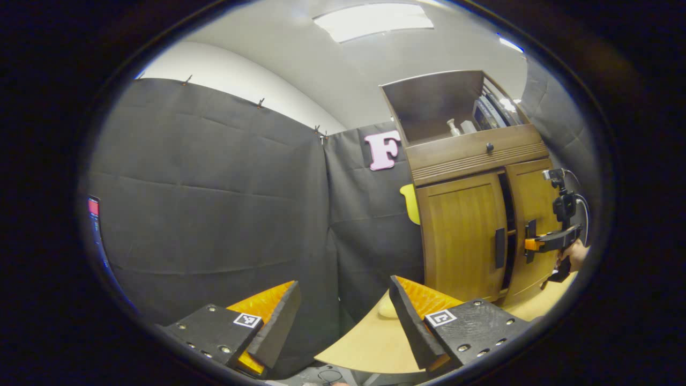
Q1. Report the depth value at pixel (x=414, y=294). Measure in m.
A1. I'd say 0.094 metres.

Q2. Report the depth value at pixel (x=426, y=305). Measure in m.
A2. I'd say 0.076 metres.

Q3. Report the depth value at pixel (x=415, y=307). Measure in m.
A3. I'd say 0.078 metres.

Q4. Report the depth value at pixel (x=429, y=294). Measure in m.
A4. I'd say 0.088 metres.

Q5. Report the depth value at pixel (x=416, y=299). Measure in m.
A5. I'd say 0.087 metres.

